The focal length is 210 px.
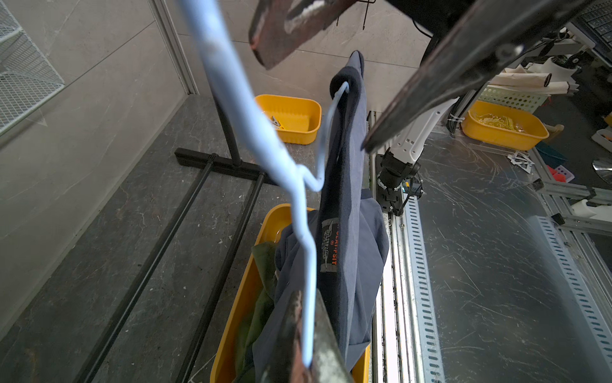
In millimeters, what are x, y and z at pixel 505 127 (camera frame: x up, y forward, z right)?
(187, 768, 718)

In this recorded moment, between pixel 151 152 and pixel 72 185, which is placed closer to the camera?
pixel 72 185

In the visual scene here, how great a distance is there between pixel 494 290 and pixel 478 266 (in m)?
0.054

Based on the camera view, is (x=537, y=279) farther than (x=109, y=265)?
Yes

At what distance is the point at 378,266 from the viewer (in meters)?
0.367

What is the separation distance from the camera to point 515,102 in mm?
793

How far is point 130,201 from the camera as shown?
0.574 meters

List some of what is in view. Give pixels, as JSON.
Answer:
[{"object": "blue hanger", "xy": [229, 77]}]

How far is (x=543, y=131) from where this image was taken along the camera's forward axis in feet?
2.356

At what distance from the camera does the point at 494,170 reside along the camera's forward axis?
0.706m

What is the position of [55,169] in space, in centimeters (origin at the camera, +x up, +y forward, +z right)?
(2.8, 47.6, -55.6)

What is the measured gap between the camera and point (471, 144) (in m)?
0.770

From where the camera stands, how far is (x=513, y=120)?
793 millimetres

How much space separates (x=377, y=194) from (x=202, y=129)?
61.7 centimetres

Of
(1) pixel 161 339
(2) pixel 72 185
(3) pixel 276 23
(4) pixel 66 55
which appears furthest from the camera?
(2) pixel 72 185

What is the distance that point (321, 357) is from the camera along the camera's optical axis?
2.48 inches

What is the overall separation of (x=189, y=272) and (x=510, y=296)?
739 mm

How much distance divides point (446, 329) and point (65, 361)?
738 mm
